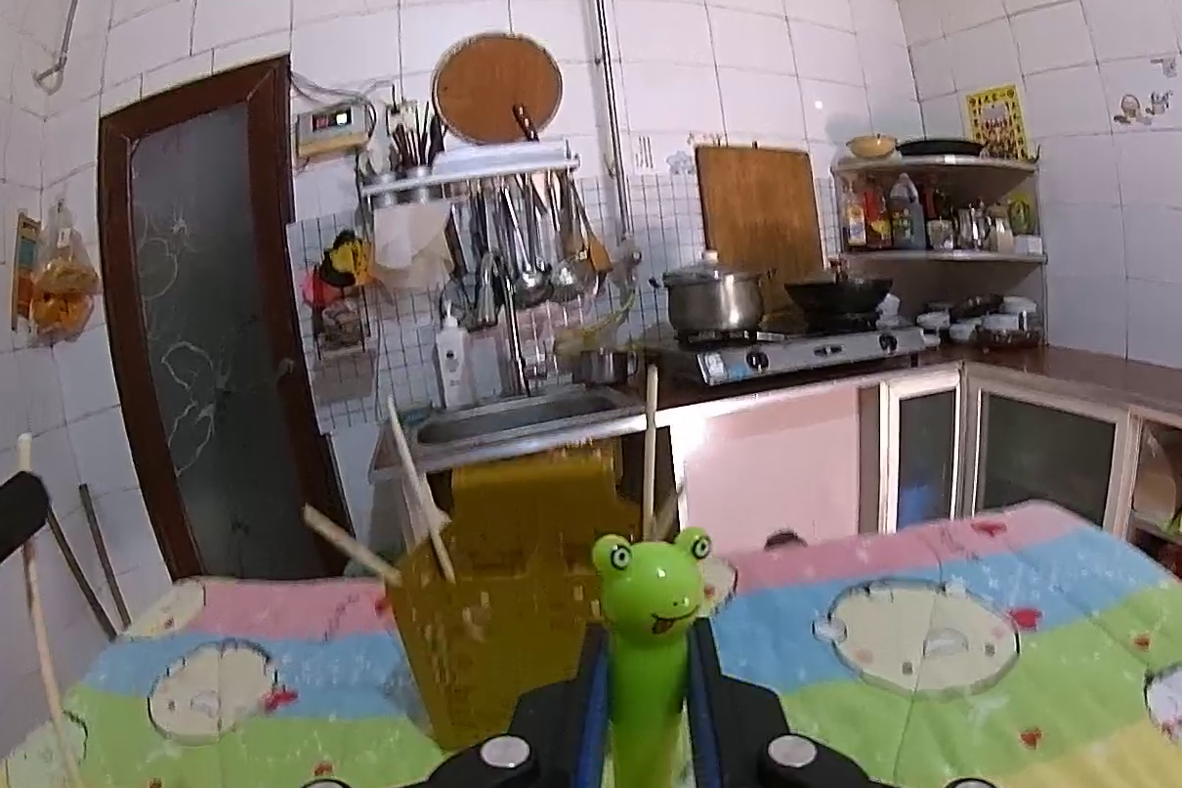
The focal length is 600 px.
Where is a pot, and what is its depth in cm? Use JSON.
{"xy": [709, 298], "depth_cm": 139.9}
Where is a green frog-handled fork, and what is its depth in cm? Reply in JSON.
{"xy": [650, 586], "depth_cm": 10.3}
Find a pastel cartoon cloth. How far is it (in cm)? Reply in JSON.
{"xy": [1019, 647], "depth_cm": 35.3}
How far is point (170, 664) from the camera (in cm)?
42.3
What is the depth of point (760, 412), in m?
1.37
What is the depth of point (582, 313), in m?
1.64
